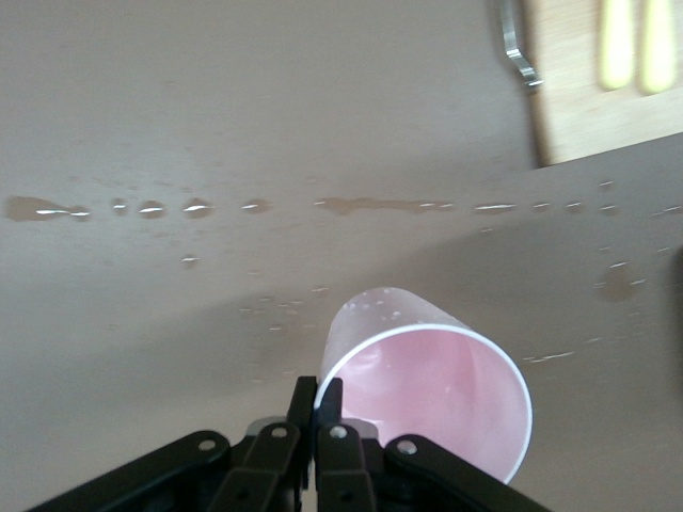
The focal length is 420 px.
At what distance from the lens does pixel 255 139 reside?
324 mm

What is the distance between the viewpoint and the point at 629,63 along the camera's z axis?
311 mm

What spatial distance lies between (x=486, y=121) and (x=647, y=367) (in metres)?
0.274

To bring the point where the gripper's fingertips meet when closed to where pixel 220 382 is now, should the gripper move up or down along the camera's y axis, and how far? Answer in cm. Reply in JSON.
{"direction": "down", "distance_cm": 4.4}

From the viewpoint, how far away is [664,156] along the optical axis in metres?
0.345

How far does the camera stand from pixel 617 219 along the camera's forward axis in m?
0.353

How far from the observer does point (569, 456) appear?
39.3cm

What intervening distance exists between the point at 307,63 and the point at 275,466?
0.296 metres

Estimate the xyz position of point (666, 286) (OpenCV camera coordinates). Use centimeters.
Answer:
(28.8, 2.3, 36.7)

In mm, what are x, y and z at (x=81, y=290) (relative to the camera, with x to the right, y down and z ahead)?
(-217, 25, 338)

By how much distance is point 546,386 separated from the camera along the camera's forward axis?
37.8 centimetres

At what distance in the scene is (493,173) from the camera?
0.340 metres

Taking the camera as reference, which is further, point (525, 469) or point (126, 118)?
point (525, 469)

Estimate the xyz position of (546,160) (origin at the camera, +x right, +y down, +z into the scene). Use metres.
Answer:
(0.164, -0.082, 0.335)

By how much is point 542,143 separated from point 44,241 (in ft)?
1.342

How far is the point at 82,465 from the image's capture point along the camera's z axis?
0.366 metres

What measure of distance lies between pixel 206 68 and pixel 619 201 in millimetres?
355

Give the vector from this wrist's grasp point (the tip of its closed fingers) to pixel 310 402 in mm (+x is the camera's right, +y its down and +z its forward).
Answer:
(-1, -14, -24)

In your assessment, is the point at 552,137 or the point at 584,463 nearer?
the point at 552,137

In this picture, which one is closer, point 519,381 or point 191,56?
point 519,381

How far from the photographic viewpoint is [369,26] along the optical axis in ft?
1.028

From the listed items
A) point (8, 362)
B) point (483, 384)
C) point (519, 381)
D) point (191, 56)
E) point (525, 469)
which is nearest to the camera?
point (519, 381)

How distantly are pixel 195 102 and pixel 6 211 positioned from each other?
0.173m

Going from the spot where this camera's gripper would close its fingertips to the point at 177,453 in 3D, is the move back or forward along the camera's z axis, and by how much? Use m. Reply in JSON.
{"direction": "back", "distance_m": 0.060}

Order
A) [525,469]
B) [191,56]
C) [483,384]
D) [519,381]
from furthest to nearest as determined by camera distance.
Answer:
[525,469], [191,56], [483,384], [519,381]

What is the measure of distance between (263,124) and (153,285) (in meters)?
0.160

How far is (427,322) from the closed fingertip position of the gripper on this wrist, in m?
0.057
